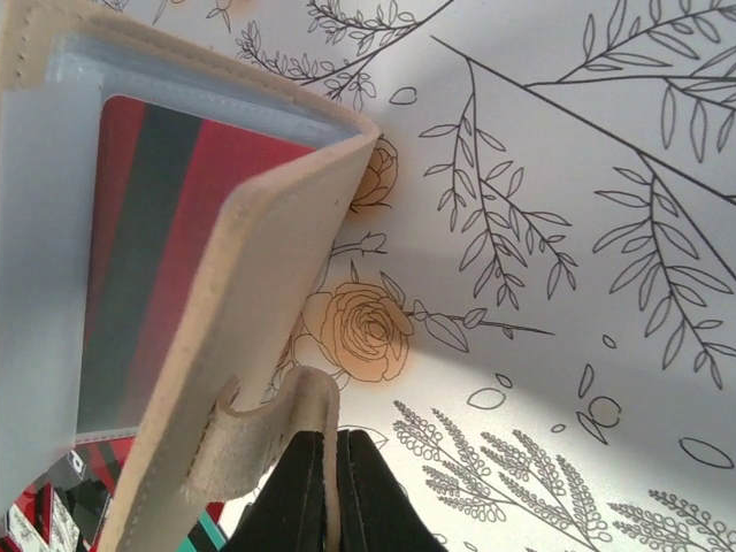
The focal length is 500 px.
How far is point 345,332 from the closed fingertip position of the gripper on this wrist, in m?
0.041

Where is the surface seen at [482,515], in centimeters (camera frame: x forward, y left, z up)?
(11.6, -2.6, -5.6)

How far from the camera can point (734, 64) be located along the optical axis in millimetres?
83

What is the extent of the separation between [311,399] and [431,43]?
8.1 cm

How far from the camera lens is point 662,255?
0.300 feet

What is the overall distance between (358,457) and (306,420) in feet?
0.084

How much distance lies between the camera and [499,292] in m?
0.108

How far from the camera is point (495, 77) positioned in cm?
10.3

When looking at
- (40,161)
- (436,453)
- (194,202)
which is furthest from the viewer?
(436,453)

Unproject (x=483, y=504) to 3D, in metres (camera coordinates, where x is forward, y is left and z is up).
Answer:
(0.116, -0.026, -0.053)

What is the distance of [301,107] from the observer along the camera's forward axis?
0.329 feet

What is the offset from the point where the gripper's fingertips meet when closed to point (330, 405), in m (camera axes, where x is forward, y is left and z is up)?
(0.005, 0.002, 0.008)

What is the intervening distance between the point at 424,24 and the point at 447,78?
0.013 meters

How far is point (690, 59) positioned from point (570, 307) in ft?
0.153

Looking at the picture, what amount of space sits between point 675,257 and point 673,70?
0.032 meters

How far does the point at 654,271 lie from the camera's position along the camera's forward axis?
0.303 feet

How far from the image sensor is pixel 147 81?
0.083m

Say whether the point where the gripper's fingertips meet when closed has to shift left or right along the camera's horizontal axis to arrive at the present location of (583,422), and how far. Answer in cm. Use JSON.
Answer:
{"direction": "right", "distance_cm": 4.9}

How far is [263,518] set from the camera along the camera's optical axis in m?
0.059

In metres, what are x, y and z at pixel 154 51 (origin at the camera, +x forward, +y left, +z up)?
(0.080, 0.036, 0.038)

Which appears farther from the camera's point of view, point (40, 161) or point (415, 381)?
point (415, 381)

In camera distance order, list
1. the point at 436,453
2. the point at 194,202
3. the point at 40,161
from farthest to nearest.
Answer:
the point at 436,453 → the point at 194,202 → the point at 40,161

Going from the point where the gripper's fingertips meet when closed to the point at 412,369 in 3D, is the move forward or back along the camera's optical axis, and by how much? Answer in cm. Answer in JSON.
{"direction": "forward", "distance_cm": 2.7}

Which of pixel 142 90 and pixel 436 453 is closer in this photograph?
pixel 142 90

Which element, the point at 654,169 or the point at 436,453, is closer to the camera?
the point at 654,169

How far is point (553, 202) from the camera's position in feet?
0.329

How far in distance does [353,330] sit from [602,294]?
59mm
